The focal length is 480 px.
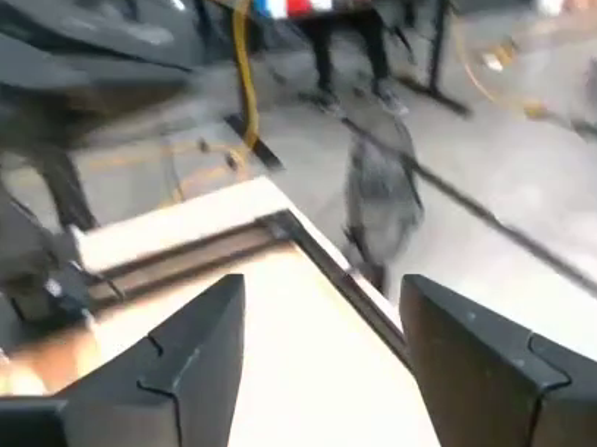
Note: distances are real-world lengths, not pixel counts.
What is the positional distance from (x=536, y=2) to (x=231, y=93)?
343.6cm

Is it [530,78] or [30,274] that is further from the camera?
[530,78]

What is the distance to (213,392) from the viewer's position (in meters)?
0.076

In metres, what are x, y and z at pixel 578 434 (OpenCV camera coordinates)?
(0.031, 0.023, 0.054)

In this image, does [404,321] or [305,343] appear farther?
[305,343]

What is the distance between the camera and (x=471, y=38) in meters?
4.293

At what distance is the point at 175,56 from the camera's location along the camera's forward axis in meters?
0.187

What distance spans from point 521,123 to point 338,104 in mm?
1152

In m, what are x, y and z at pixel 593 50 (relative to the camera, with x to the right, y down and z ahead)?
(2.473, -1.454, 3.984)

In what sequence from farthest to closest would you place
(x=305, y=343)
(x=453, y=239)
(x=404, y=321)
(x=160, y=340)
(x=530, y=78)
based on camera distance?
(x=530, y=78) → (x=453, y=239) → (x=305, y=343) → (x=404, y=321) → (x=160, y=340)

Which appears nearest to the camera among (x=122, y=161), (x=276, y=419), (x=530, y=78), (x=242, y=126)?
(x=276, y=419)

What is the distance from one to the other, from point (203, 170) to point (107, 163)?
1.903 feet

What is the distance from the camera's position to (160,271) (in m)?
0.674

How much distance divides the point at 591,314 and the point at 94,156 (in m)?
2.570

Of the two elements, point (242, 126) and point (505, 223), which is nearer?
point (505, 223)

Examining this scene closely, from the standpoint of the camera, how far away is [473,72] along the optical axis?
11.900 feet

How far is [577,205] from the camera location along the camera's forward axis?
2.256 m

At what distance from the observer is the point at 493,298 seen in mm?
1791

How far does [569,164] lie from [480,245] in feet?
3.059

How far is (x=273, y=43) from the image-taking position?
11.899 ft

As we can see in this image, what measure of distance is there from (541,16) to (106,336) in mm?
5494

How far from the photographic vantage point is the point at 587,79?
3458 mm

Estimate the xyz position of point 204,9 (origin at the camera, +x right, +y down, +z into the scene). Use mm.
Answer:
(-677, -1542, 3357)
